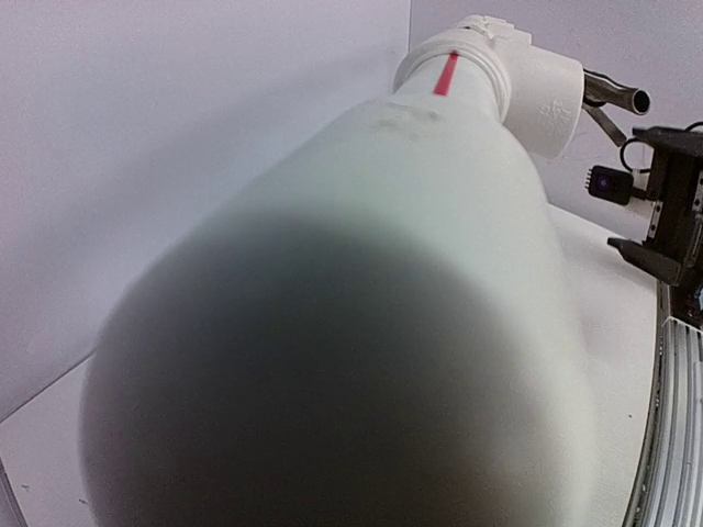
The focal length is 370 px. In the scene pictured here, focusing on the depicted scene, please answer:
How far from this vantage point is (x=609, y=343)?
47.8cm

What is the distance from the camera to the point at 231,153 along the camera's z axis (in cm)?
58.1

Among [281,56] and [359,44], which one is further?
[359,44]

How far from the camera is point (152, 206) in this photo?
49.7 centimetres

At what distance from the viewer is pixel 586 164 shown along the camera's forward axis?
0.728 meters

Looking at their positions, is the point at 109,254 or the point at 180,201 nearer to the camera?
the point at 109,254

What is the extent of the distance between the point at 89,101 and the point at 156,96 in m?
0.097

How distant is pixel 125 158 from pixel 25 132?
14.7 centimetres

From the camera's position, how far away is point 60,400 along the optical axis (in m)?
0.400

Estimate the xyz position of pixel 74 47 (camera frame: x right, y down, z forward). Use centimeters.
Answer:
(-31.1, -24.4, 31.2)

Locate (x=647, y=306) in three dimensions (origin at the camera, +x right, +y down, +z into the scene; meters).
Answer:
(0.571, 0.093, 0.532)

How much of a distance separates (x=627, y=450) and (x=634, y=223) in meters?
0.592

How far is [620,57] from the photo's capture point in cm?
56.3

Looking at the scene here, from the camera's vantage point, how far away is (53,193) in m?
0.365

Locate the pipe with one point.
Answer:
(385,273)

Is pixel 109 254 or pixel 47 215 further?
pixel 109 254

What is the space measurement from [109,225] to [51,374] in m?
0.250

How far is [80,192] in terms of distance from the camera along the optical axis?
39.7 centimetres
